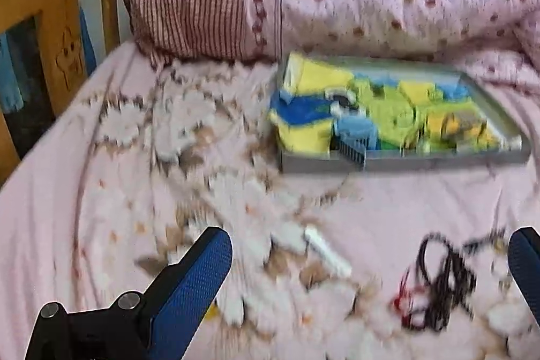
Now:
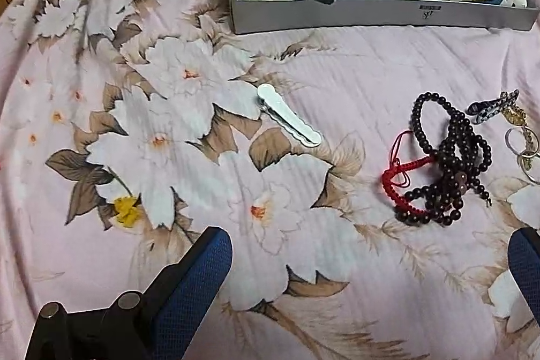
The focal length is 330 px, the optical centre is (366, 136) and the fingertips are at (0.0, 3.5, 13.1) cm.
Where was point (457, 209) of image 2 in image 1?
[445, 322]
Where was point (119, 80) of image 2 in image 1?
[192, 205]
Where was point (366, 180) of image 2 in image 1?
[382, 302]
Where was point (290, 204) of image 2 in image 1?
[329, 315]
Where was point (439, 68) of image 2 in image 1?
[442, 214]
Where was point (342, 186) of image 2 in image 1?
[365, 305]
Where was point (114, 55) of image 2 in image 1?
[184, 182]
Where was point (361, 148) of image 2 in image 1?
[380, 280]
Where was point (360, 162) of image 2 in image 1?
[378, 289]
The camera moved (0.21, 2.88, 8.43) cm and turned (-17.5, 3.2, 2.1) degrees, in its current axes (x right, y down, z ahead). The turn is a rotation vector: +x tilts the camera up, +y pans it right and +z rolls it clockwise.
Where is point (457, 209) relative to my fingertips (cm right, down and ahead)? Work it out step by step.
Match in image 1: (445, 322)
Lens distortion: too large to triangulate
Estimated depth ≈ 17.5 cm
Right of the camera ≈ 5.0 cm
Down from the camera ≈ 4.1 cm
Offset = (right, down, depth) - fingertips = (5.0, 4.1, 17.5) - (0.0, 3.5, 13.1) = (5.0, 0.6, 4.4) cm
Between the fingers? no
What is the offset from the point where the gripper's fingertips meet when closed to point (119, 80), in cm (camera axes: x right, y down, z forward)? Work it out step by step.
Match in image 1: (192, 205)
Lens distortion: too large to triangulate
Estimated depth ≈ 19.4 cm
Right of the camera ≈ -18.6 cm
Down from the camera ≈ -4.2 cm
Offset = (right, down, depth) - fingertips = (-18.6, -4.2, 19.4) - (0.0, 3.5, 13.1) = (-18.6, -7.7, 6.3) cm
Between the fingers? no
